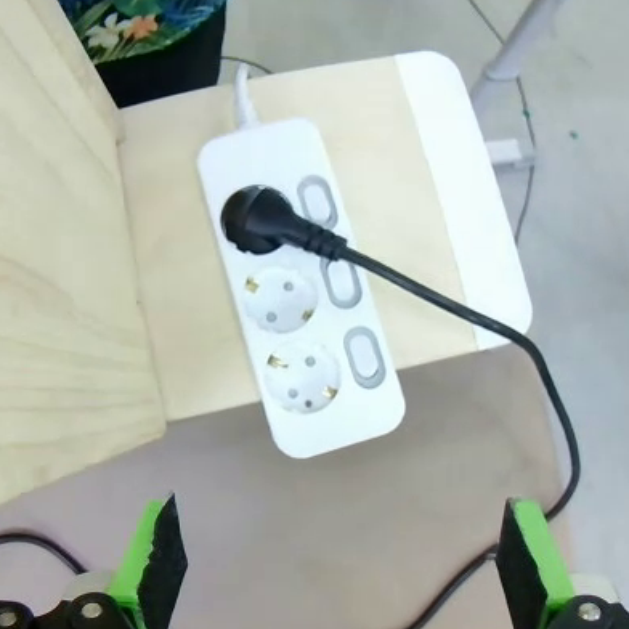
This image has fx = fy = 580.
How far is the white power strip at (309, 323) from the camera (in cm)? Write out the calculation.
Physical size ≈ 17.6 cm
Edge pixels: (249, 126), (346, 444)
Apparent size = sqrt((346 - 249)^2 + (444 - 126)^2) = 332 px
Distance = focal length * physical size / apparent size = 580 * 17.6 / 332 = 30.7 cm
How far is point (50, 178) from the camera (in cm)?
19.2
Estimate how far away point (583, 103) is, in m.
1.40
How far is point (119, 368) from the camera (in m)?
0.25
